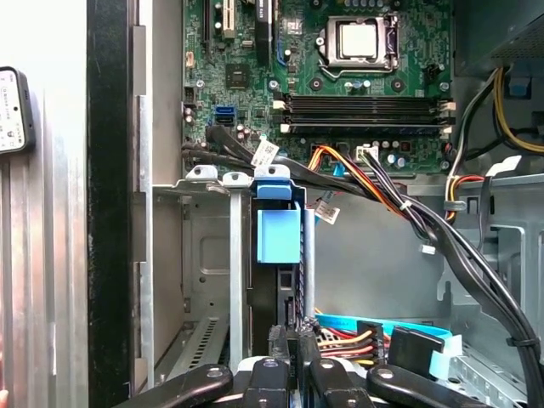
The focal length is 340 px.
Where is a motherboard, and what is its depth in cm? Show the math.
Pixel: (350, 76)
Edges: (184, 88), (449, 88)
Size in the image = 449 − 184 = 265 px
True size ≈ 24.1 cm
Depth = focal length × true size / size in the image = 340 × 24.1 / 265 = 30.9 cm
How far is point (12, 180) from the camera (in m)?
0.316
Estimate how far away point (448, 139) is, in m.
0.311
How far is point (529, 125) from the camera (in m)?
0.320
